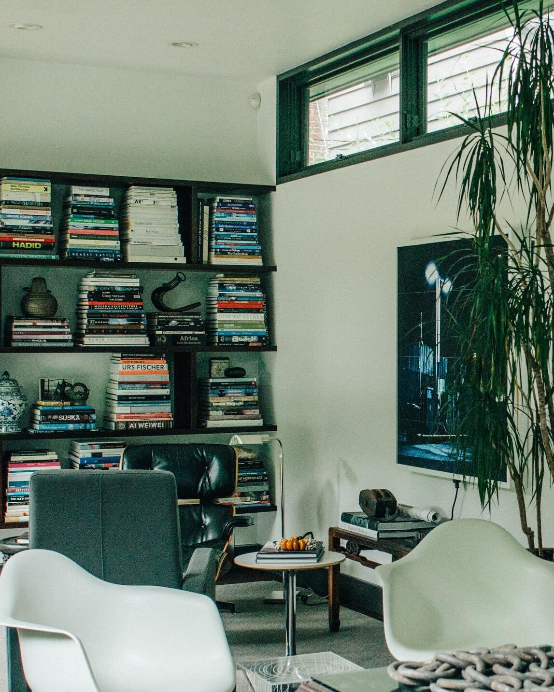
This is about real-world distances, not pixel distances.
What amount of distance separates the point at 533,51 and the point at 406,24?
1.76 meters

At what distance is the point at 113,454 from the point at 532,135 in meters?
3.33

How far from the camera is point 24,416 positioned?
6218 millimetres

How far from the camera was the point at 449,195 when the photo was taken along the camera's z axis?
5.08m

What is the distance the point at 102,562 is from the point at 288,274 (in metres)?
3.22

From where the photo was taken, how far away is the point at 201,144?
265 inches

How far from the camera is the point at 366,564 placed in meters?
4.97

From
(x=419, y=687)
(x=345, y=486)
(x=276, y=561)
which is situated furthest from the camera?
(x=345, y=486)

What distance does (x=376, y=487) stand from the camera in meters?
5.64

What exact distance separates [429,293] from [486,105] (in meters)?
1.12

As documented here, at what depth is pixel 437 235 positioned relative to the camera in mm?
4861

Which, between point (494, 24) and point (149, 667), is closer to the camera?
point (149, 667)

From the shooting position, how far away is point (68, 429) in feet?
20.0

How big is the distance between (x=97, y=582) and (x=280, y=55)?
3688 mm

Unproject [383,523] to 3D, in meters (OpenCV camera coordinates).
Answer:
(0.50, 0.83, 4.92)

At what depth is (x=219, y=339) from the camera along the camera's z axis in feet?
21.3

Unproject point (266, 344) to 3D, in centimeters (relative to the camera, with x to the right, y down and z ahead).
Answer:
(-6, -1, 665)

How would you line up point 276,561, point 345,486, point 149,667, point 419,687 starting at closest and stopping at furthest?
point 419,687 < point 149,667 < point 276,561 < point 345,486

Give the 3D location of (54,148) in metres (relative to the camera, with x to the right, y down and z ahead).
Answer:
(-1.35, -1.19, 6.34)

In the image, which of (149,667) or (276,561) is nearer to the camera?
(149,667)

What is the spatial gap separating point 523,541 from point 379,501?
0.75 m

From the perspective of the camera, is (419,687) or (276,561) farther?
(276,561)

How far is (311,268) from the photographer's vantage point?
6259mm
